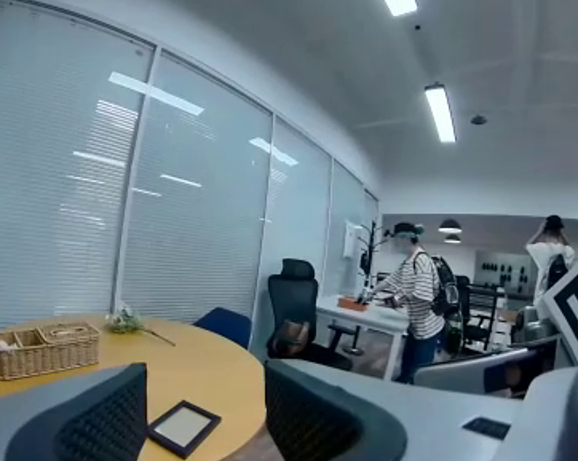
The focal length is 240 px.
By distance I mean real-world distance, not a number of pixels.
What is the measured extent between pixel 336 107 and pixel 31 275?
355.4 centimetres

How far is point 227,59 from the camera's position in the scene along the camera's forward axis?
160.5cm

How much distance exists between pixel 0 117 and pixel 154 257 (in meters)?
1.036

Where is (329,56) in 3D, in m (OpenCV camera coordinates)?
(0.600, -2.032, 2.667)

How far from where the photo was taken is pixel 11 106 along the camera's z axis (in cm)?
52.0

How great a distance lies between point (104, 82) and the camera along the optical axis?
88.6 centimetres

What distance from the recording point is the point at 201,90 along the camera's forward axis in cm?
141.5

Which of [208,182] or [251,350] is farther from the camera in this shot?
[251,350]

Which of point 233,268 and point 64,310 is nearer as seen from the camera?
point 64,310

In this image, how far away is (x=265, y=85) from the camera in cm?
196.6

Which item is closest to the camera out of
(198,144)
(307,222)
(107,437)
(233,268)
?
(107,437)

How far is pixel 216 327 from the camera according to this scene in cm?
118.5

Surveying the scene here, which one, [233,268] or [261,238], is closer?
[233,268]

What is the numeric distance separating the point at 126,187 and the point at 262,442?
166.5 centimetres

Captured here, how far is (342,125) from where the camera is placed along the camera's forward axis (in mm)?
3274

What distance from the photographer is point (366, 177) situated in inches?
156.59

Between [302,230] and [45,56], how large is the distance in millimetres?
2315

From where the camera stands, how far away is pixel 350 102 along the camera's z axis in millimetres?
3451

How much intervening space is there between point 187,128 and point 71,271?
3.482 ft

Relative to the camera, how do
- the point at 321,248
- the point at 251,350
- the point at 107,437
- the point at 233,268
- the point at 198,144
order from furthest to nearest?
the point at 321,248, the point at 251,350, the point at 233,268, the point at 198,144, the point at 107,437

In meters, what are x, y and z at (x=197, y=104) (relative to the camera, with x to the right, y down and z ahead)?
(-0.537, -0.829, 1.383)

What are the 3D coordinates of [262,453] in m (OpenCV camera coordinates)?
(-0.046, 1.246, 1.060)

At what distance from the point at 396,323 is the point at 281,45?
271.0 cm
